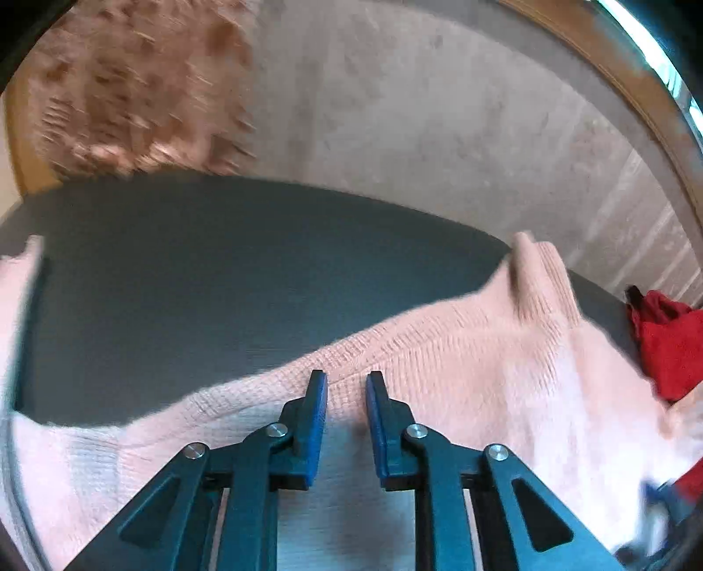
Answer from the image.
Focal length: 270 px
> What is the distance between the camera and the spot at (461, 149)? Answer in a sentence.
I'd say 303 mm.
> Would the spot at (463, 115) be more than 600 mm from the camera in this shot?
No
> how far apart the spot at (470, 186) and the spot at (463, 115)
Tell me briefly.
approx 111 mm
> How do the spot at (398, 72) and the spot at (501, 435) compare, which is closer to the camera? Tell me briefly.
Going with the spot at (501, 435).
> please estimate depth for the spot at (470, 186)
Answer in a sentence.
It's about 345 mm away.
> closer one? the spot at (378, 529) / the spot at (415, 116)
Answer in a sentence.
The spot at (378, 529) is nearer the lens.
> Between the spot at (398, 72) and the spot at (378, 529), how far is it? Tell me briefly.
Roughly 405 mm.
